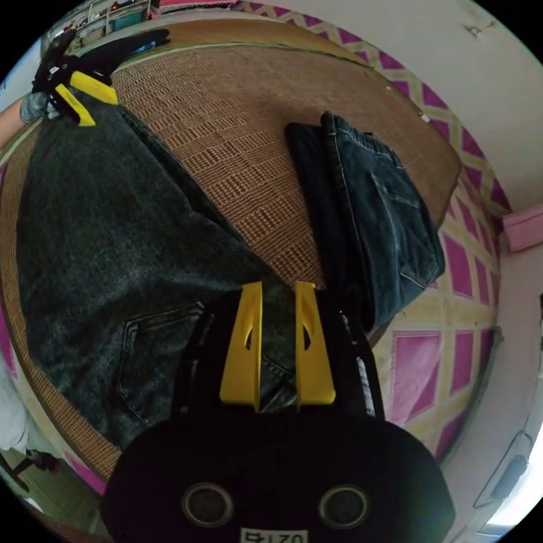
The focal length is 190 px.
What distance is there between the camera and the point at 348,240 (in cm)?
25.9

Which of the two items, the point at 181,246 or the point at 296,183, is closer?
the point at 181,246

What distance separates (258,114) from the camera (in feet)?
1.122

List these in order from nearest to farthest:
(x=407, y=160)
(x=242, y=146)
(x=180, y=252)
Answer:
1. (x=180, y=252)
2. (x=242, y=146)
3. (x=407, y=160)

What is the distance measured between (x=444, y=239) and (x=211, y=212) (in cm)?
65.0

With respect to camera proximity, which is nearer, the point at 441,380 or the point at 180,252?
the point at 180,252

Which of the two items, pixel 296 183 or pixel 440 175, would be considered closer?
pixel 296 183

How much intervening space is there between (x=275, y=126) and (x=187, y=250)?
0.321 m

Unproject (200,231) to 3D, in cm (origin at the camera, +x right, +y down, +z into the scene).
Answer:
(-9.0, -5.0, 23.2)

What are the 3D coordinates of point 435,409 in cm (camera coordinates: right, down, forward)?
(42.7, 35.6, 29.9)

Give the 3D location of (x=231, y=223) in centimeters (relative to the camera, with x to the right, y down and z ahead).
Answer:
(-5.4, -6.6, 25.4)

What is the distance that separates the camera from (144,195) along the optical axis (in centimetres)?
22.4

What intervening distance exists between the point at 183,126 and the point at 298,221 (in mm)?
287

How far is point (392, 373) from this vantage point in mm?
284

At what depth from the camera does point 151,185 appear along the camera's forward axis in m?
0.232

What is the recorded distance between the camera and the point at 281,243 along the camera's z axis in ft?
0.896

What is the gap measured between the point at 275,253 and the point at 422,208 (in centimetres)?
36.0

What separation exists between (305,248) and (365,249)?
0.286 ft

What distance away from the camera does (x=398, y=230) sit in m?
0.271

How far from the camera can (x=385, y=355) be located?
11.34 inches

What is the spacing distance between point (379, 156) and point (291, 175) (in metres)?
0.199

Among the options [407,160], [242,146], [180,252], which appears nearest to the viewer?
[180,252]

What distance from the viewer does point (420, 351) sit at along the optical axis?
12.48 inches
